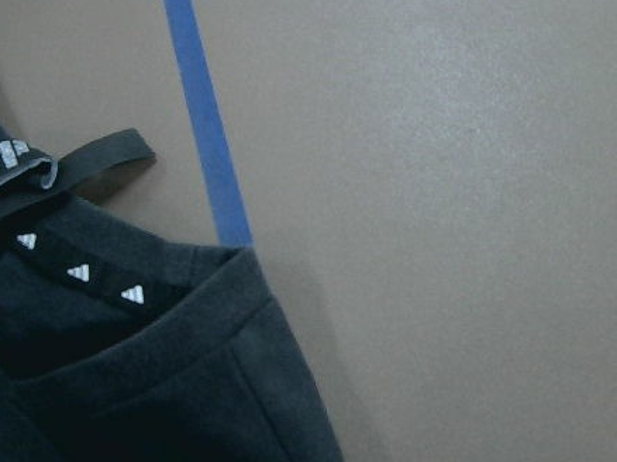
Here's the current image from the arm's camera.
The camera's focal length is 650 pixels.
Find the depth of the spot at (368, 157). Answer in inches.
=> 8.0
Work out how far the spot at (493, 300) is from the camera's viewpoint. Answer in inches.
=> 7.1
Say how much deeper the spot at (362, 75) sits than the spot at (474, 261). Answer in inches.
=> 1.2
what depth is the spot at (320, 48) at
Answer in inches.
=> 8.7
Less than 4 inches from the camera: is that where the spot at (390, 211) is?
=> no
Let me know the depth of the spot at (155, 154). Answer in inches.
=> 8.3
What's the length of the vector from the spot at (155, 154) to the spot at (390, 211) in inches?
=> 3.1
